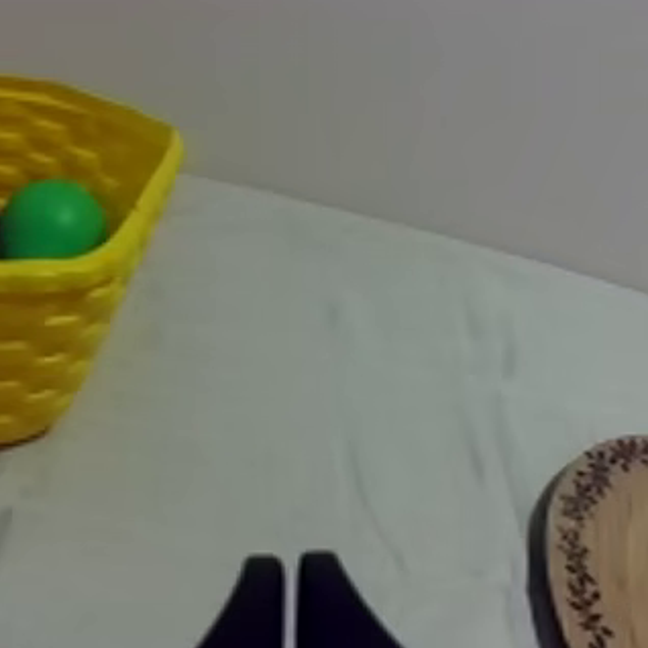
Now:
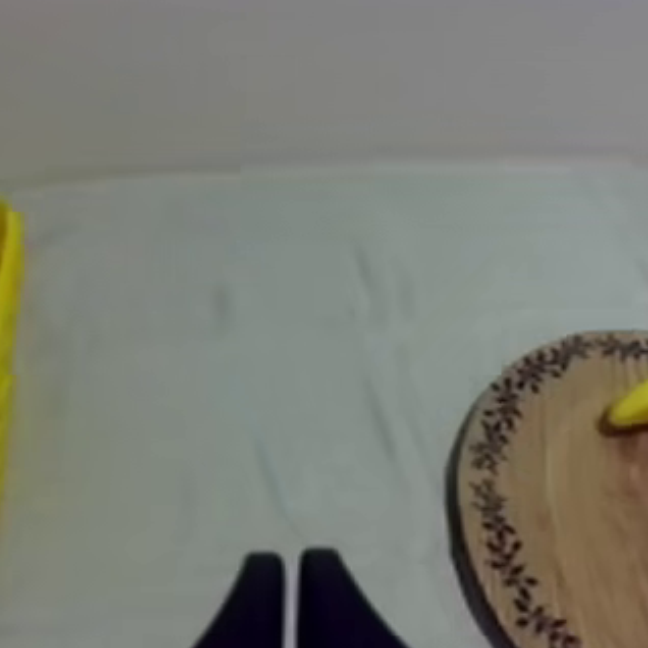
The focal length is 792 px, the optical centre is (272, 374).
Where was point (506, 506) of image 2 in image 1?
[589, 557]
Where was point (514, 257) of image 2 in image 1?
[616, 365]
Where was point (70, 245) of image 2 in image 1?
[196, 228]
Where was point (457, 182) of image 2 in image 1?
[571, 293]
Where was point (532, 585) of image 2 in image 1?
[608, 636]
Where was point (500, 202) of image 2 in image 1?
[608, 320]
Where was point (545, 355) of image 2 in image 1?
[636, 444]
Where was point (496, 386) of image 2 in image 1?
[590, 454]
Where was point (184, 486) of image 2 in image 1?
[266, 450]
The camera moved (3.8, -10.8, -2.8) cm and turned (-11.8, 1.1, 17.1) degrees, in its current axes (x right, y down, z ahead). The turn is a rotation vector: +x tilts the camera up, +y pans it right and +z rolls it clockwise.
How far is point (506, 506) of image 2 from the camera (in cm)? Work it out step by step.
Match in image 1: (589, 557)
Lens distortion: too large to triangulate
Depth by eye ≈ 42.0 cm
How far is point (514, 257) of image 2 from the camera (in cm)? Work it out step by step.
Match in image 1: (616, 365)
Lens distortion: too large to triangulate
Depth by eye ≈ 57.9 cm
